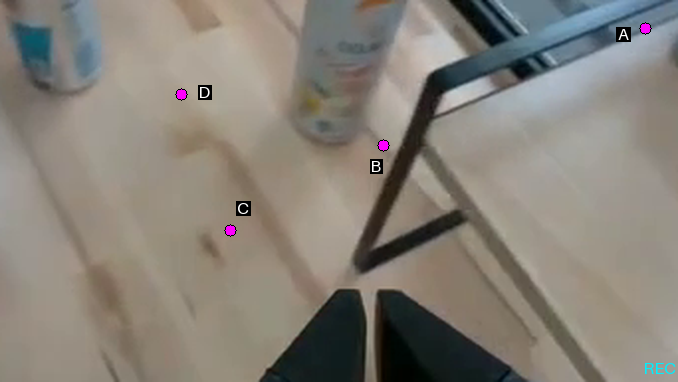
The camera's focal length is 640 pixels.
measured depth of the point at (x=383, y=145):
46 centimetres
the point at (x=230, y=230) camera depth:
41 centimetres
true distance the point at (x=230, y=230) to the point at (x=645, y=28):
26 centimetres
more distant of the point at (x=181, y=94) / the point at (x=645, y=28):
The point at (x=181, y=94)
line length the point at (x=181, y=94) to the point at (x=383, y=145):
15 centimetres
